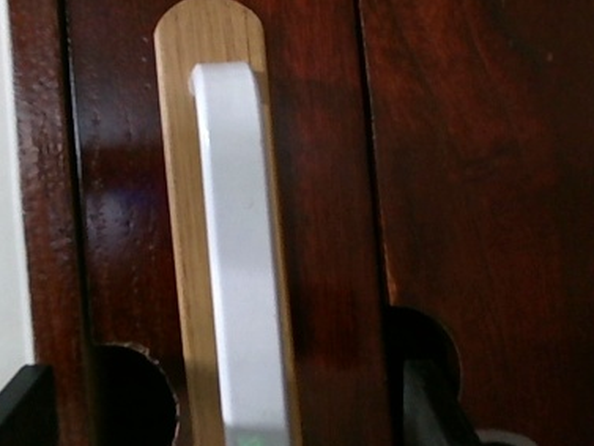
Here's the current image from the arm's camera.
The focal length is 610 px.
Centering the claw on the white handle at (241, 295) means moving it 0.6 centimeters to the right and 2.5 centimeters up.
